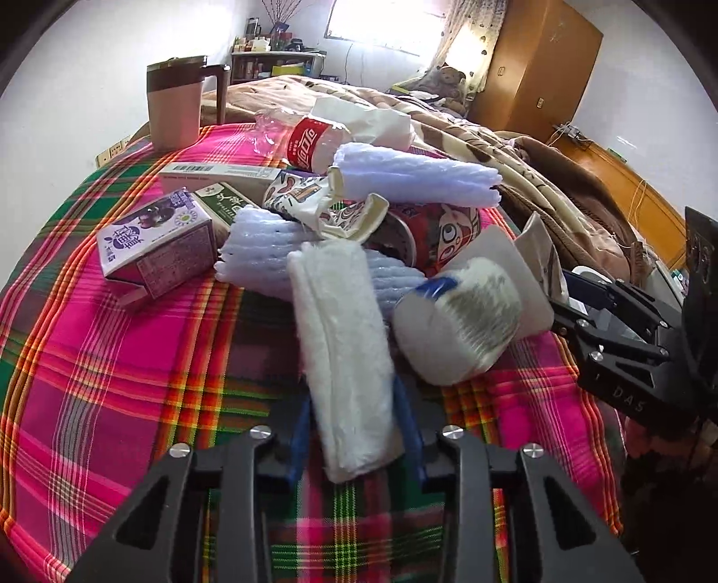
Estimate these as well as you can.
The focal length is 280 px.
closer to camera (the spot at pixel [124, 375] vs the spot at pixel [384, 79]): The spot at pixel [124, 375].
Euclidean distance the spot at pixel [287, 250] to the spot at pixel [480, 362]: 9.5 cm.
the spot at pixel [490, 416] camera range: 13.1 cm.
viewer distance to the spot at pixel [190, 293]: 14.0 cm.
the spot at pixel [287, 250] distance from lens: 11.9 cm.
